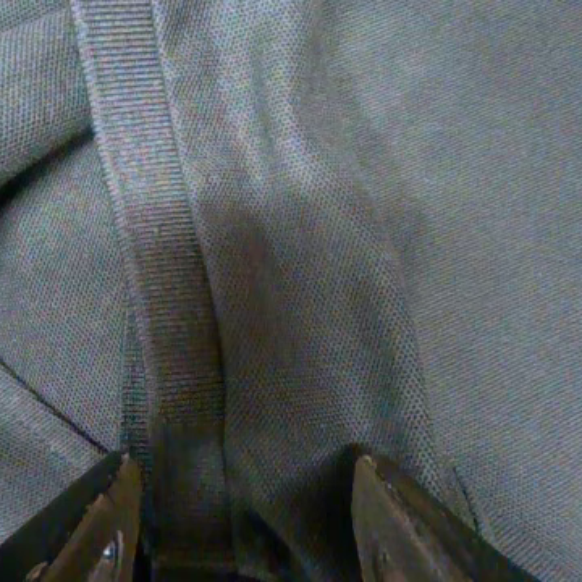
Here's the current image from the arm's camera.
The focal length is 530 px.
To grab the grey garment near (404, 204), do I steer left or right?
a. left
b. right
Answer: b
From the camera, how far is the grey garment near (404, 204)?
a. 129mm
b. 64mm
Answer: a
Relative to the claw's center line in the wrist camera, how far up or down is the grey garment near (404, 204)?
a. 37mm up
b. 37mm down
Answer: a
